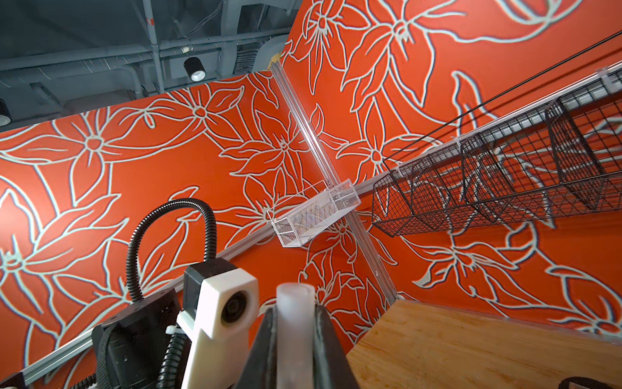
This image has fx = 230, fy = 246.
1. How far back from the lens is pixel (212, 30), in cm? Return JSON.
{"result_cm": 241.1}
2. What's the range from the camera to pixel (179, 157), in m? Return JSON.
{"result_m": 0.680}
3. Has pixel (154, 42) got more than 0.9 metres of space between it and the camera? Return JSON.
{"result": true}
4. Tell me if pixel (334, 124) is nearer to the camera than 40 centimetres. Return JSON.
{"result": false}
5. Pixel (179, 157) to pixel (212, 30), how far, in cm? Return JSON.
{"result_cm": 243.9}
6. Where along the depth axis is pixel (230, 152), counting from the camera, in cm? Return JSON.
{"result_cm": 75.6}
